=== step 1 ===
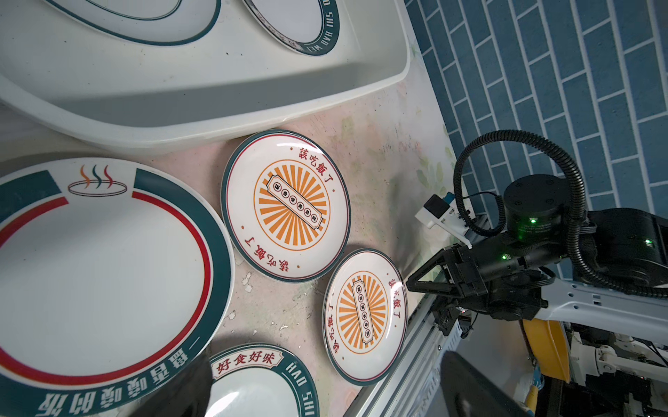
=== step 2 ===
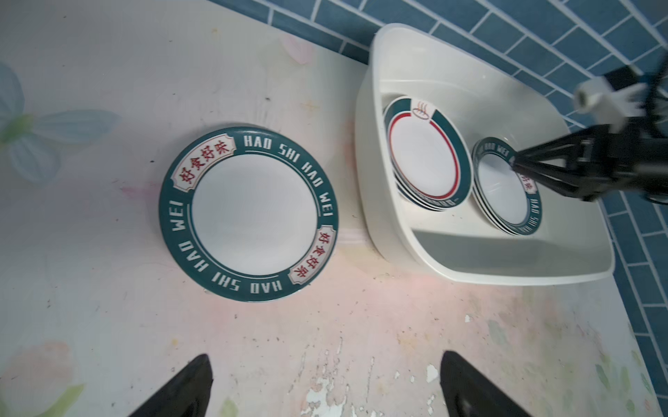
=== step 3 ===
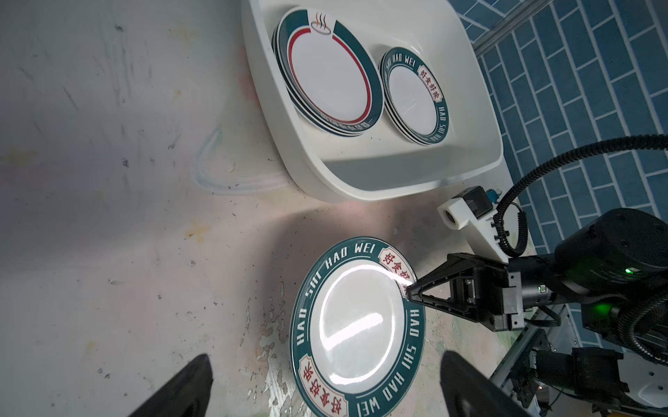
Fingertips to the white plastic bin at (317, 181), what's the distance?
6.8in

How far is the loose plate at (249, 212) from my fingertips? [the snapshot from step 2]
7.7in

